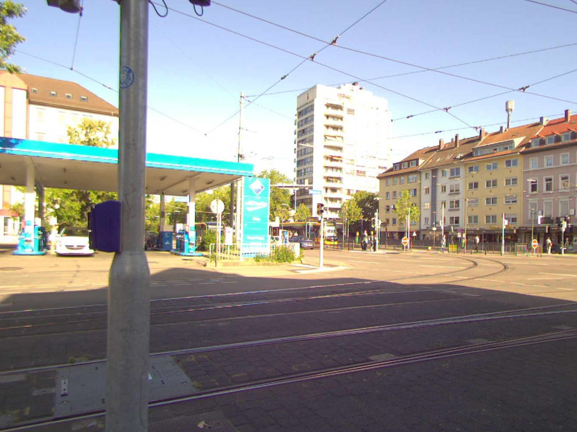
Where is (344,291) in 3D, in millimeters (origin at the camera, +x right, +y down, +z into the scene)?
(1337, 1731, 9825)

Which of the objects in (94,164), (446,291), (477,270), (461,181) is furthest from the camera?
(461,181)

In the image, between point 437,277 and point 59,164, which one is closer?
point 437,277

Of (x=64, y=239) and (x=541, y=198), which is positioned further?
(x=541, y=198)

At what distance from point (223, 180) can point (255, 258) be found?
11.0 metres

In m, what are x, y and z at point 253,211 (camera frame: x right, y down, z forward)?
(-1.61, -0.17, 20.02)

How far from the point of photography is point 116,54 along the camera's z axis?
165 centimetres

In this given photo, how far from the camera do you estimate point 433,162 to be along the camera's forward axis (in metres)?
76.8

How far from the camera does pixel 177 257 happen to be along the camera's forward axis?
20958mm

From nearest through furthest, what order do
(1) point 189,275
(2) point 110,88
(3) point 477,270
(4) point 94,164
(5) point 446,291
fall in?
1. (2) point 110,88
2. (5) point 446,291
3. (1) point 189,275
4. (3) point 477,270
5. (4) point 94,164

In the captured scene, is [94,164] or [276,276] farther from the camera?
[94,164]

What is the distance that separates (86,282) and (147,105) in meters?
12.1

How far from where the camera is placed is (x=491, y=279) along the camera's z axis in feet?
41.9

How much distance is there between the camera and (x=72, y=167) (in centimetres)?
2468

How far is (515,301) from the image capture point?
840cm

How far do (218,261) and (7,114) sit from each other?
45525 mm

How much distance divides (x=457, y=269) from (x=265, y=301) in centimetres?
1092

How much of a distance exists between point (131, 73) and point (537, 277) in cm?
1463

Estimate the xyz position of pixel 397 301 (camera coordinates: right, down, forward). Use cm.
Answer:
(218, 166, 824)

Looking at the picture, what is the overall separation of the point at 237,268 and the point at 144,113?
1523cm

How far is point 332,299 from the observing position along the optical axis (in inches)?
338

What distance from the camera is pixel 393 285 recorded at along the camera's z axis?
10.8 m

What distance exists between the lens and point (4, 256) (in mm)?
18694
